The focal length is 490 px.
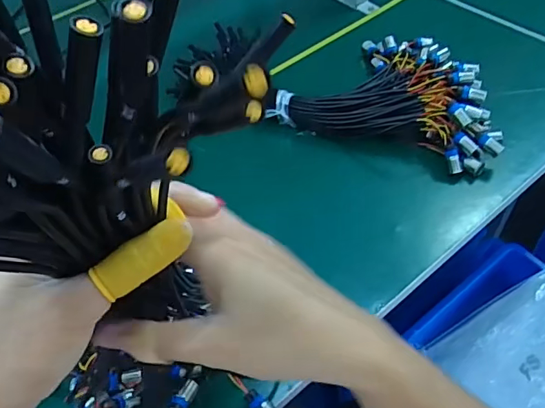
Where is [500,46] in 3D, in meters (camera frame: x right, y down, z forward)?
(0.390, -0.270, 0.838)

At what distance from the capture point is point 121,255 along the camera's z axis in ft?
0.74

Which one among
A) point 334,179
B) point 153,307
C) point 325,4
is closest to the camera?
point 153,307

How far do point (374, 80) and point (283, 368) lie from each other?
524 millimetres

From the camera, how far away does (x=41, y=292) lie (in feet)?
0.71

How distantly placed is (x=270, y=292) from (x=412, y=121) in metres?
0.44

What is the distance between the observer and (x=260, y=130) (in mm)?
706

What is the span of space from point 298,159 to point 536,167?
0.31 meters

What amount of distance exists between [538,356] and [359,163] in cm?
38.6

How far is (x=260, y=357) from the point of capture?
25.7 centimetres

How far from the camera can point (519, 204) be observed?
121.8cm

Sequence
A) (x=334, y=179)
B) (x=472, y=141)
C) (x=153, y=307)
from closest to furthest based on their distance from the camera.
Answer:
(x=153, y=307), (x=472, y=141), (x=334, y=179)

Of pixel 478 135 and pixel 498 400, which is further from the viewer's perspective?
pixel 498 400

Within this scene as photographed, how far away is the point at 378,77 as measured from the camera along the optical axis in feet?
2.28

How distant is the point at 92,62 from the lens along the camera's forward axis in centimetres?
16.7

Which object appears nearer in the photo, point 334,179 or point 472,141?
point 472,141

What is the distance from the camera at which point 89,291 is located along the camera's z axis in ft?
0.71

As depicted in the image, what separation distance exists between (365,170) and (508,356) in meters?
0.35

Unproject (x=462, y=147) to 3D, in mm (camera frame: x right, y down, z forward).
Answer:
(233, -69, 604)

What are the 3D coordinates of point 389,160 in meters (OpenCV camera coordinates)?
(0.152, -0.057, 0.638)

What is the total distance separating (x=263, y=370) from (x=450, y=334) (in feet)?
1.89

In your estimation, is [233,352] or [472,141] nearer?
[233,352]

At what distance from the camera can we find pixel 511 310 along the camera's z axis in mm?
730
